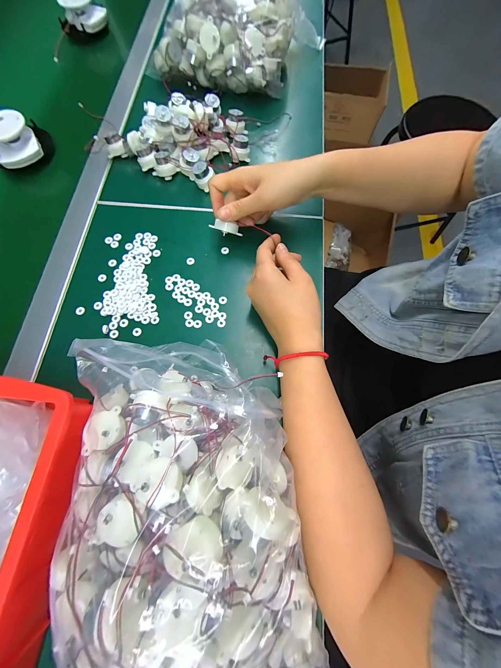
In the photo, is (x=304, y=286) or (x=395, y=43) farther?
(x=395, y=43)

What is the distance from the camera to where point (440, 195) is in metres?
0.322

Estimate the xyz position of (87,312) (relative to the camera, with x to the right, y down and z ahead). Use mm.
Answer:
(-214, -28, 329)

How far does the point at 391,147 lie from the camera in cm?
30.9

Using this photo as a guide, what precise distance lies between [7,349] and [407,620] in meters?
0.611

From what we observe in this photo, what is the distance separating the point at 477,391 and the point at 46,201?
67.9 cm

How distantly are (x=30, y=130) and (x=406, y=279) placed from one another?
0.636 meters

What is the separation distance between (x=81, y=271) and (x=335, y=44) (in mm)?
2161

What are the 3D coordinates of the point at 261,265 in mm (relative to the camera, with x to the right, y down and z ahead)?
(12, -74, 271)

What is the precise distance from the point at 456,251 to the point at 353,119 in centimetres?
126.3

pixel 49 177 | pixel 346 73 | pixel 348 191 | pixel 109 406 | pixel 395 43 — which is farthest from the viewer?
pixel 395 43

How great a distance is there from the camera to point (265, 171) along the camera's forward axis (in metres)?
0.294

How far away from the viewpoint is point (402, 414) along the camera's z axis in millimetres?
277

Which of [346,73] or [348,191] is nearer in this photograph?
[348,191]

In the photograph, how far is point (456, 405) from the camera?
0.222 metres

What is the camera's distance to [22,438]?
0.233 meters

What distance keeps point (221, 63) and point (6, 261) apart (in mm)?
498

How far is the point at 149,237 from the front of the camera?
1.194 ft

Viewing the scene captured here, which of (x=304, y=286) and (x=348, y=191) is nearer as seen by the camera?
(x=304, y=286)

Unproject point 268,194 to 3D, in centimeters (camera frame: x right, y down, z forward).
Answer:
(2.1, -16.4, 29.4)

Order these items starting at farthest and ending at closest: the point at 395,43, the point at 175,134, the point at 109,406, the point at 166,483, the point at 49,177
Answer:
1. the point at 395,43
2. the point at 49,177
3. the point at 175,134
4. the point at 109,406
5. the point at 166,483

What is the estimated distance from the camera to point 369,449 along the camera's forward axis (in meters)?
0.334

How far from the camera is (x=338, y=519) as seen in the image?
20.0 centimetres
